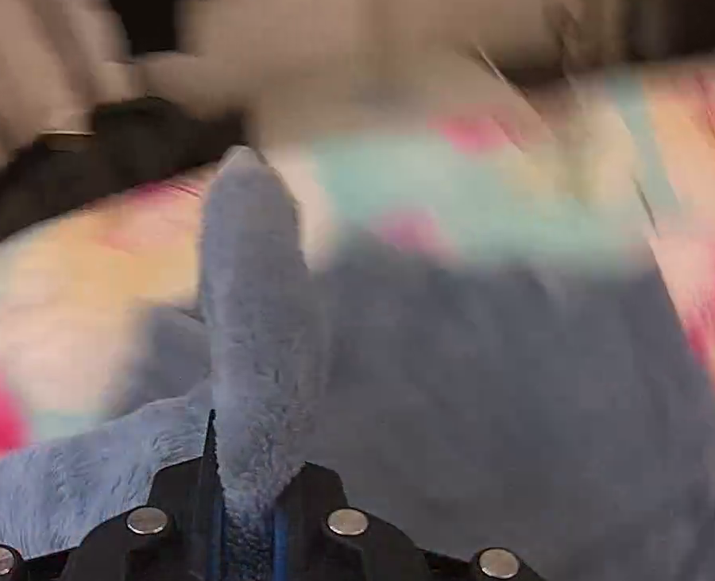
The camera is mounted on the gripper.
(1) Need the closer of the fluffy blue garment at <487, 390> and the point at <616, 176> to the camera.
A. the point at <616, 176>
B. the fluffy blue garment at <487, 390>
Solution: B
(2) Along the viewing direction, how far away is the point at <369, 222>?
A. 165 millimeters
B. 318 millimeters
Solution: B
(3) For my depth test, please say which of the point at <320, 41> and the point at <429, 274> is the farther object.
A. the point at <429, 274>
B. the point at <320, 41>
Solution: B
(4) Figure out whether the point at <16, 103> or the point at <83, 230> is nearer the camera.
A. the point at <16, 103>
B. the point at <83, 230>
Solution: B
(5) How far from the camera would you say the point at <177, 163> is?
A. 516 millimeters
B. 261 millimeters
Solution: A
